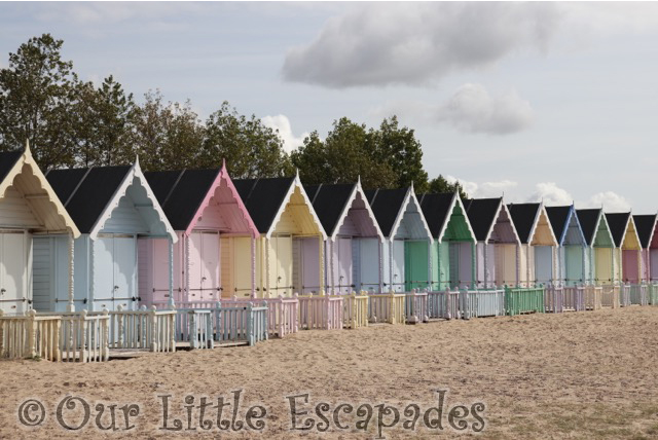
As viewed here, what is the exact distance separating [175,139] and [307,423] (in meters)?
44.1

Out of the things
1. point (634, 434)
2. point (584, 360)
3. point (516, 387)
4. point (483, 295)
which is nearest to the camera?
point (634, 434)

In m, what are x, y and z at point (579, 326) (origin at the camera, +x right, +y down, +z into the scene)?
(7.62, 3.24, 32.78)

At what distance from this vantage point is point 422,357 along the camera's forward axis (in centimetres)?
2272

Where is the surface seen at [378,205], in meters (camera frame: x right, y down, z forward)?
(1.64, -0.49, 35.47)

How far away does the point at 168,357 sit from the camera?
21.5m

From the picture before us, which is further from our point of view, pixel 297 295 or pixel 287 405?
pixel 297 295

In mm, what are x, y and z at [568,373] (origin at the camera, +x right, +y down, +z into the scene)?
(4431, 2849, 19953)

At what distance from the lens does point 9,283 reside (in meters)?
22.6

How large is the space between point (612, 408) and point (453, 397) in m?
2.39

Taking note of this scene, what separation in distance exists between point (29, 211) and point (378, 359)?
8.05m

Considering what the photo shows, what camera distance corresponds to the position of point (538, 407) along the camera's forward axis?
15555mm

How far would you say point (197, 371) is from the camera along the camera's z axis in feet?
63.7

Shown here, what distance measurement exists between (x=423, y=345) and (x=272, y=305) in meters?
3.91

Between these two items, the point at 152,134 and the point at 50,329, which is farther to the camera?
the point at 152,134

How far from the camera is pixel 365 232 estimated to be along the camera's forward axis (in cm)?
3444

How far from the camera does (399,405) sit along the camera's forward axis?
51.2ft

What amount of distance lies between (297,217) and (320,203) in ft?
5.77

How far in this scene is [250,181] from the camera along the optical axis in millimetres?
30609

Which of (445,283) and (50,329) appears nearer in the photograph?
(50,329)

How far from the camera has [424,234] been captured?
3606 cm

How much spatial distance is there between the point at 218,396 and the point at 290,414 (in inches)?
76.6

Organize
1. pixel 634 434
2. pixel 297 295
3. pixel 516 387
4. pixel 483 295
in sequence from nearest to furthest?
pixel 634 434 < pixel 516 387 < pixel 297 295 < pixel 483 295
